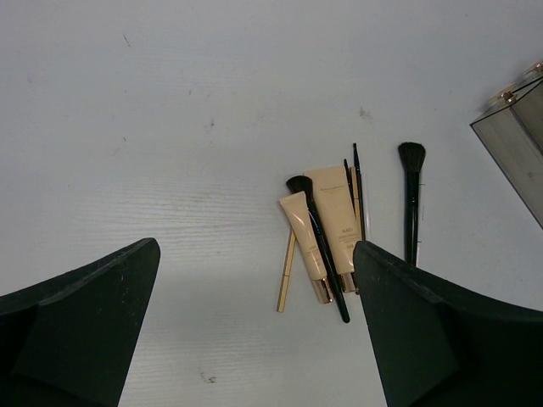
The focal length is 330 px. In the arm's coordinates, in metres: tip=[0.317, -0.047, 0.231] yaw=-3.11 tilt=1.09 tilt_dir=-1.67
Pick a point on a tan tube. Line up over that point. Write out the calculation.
Tan tube: at (294, 207)
Where the gripper would land: (216, 262)
Error right in the picture: about 0.082 m
Error up in the picture: about 0.060 m
Picture right, in the arm's axes = (cos(yaw), sin(yaw)) = (cos(-3.11), sin(-3.11)) = (-1.000, -0.032)
Picture up, in the arm's axes = (-sin(yaw), cos(yaw)) = (0.032, -1.000)
Move = error right * picture right + error up * picture up = 0.082 * (-1.000, -0.032) + 0.060 * (0.032, -1.000) = (-0.080, -0.063) m
Target = tip + move = (0.317, -0.047) + (-0.080, -0.063) = (0.237, -0.110) m
Distance to move = sqrt((-0.080)^2 + (-0.063)^2) = 0.102 m
Lined up before the move (within 0.02 m)? 0.102 >= 0.02, so no
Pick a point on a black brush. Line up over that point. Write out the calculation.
Black brush: at (411, 152)
Where the gripper would land: (216, 262)
Error right in the picture: about 0.240 m
Error up in the picture: about 0.141 m
Picture right, in the arm's axes = (cos(yaw), sin(yaw)) = (cos(-3.11), sin(-3.11)) = (-1.000, -0.032)
Picture up, in the arm's axes = (-sin(yaw), cos(yaw)) = (0.032, -1.000)
Move = error right * picture right + error up * picture up = 0.240 * (-1.000, -0.032) + 0.141 * (0.032, -1.000) = (-0.235, -0.149) m
Target = tip + move = (0.317, -0.047) + (-0.235, -0.149) = (0.082, -0.196) m
Distance to move = sqrt((-0.235)^2 + (-0.149)^2) = 0.278 m
Lined up before the move (within 0.02 m)? 0.278 >= 0.02, so no
